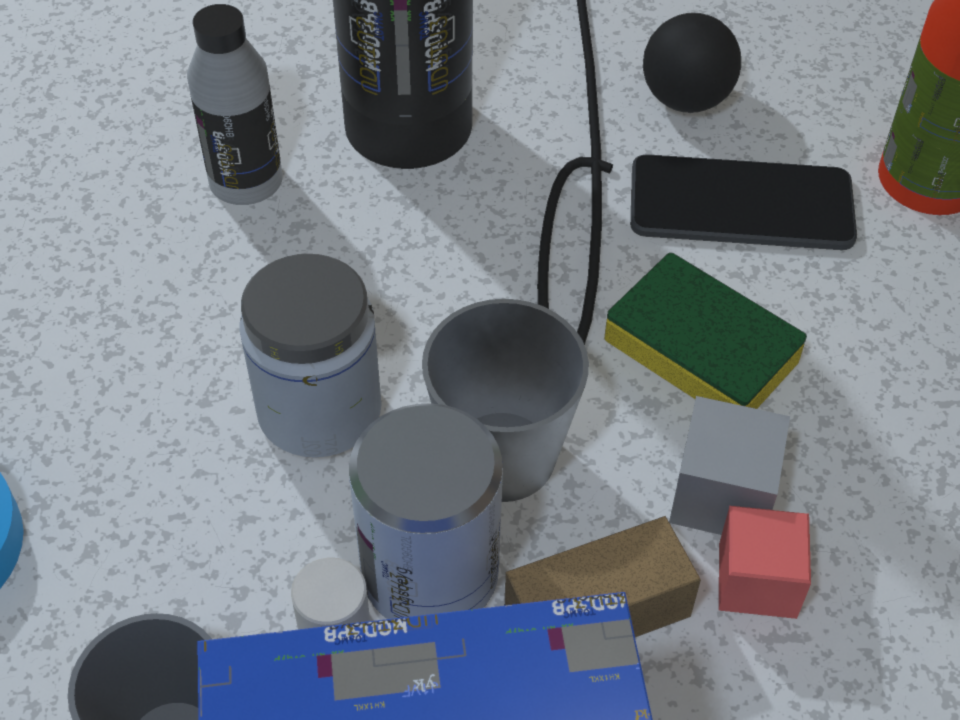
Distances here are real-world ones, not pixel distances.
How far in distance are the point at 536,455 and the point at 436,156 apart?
27.9 cm

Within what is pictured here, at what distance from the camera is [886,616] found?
29.73 inches

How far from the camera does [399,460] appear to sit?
0.68m

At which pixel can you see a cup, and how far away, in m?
(511,382), 0.810 m

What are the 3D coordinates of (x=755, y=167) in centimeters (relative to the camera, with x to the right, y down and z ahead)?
(18.3, -12.8, 94.5)

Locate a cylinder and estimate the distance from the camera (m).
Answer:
(329, 594), 0.717 m

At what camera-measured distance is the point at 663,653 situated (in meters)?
0.74

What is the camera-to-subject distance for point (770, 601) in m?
0.74

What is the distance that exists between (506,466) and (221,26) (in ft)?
1.03

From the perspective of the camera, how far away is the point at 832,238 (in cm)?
90.7

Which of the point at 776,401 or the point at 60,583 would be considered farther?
the point at 776,401

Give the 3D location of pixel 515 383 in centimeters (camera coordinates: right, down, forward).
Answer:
(2.0, 1.3, 81.0)

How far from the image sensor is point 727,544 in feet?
2.44

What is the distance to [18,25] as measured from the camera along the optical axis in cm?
103.8

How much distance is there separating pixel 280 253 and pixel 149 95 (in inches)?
7.06

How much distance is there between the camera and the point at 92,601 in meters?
0.76

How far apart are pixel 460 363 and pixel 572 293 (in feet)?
0.42

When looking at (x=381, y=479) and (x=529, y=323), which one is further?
(x=529, y=323)

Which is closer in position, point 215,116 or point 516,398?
point 516,398
